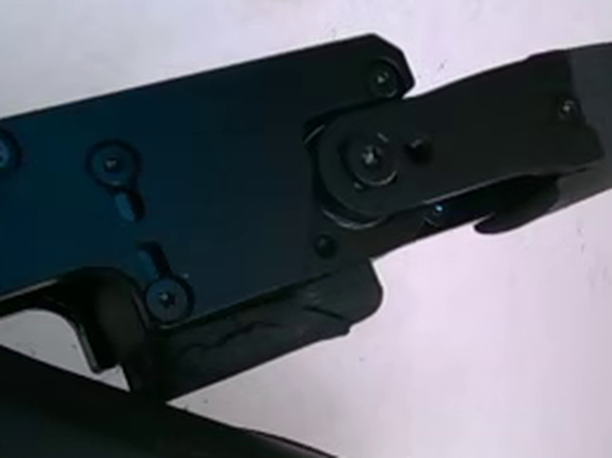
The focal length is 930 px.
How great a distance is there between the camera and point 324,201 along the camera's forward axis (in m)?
0.086

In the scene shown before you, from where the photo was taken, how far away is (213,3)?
229 mm

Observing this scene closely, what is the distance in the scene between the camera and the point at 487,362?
1.126 feet

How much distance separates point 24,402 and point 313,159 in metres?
0.036

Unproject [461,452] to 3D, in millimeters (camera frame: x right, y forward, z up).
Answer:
(57, 333, -82)

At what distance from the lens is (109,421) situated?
2.54 inches

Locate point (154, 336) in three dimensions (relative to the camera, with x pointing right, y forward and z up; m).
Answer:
(-0.012, 0.080, -0.009)

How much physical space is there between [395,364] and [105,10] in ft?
0.478

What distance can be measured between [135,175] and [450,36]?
0.237m

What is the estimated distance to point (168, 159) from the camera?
81 mm

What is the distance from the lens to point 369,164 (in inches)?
3.42

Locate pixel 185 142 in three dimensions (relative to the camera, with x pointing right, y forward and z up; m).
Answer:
(-0.010, 0.082, 0.007)

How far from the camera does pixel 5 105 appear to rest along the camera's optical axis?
194 millimetres

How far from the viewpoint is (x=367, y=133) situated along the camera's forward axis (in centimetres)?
8.7

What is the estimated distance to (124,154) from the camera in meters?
0.079
